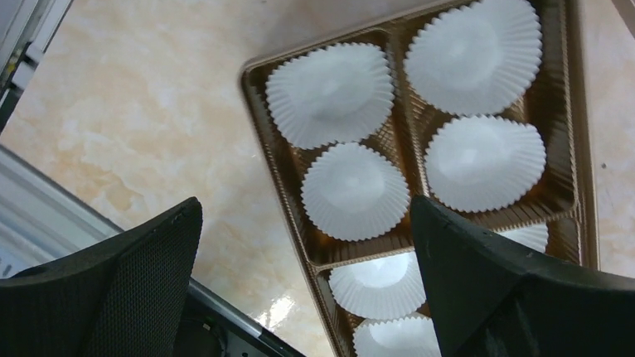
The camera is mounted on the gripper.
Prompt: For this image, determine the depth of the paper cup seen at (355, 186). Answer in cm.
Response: 27.3 centimetres

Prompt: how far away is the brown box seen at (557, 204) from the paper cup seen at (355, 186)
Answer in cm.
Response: 14.1 centimetres

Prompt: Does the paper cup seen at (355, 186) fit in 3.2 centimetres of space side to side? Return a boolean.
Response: false

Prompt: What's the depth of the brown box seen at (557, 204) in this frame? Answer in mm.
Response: 248 millimetres

